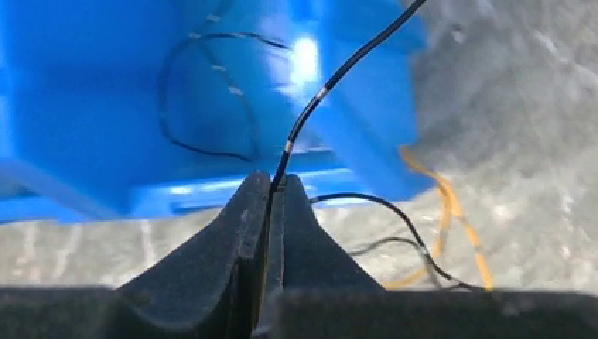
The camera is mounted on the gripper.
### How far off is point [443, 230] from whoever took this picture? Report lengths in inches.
11 inches.

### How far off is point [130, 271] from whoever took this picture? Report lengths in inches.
15 inches.

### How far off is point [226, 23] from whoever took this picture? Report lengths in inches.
12 inches.

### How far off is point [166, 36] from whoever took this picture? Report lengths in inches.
13 inches.

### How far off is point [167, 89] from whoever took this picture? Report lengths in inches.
13 inches.

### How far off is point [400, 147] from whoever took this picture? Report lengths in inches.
11 inches.

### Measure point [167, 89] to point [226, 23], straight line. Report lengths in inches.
2 inches.

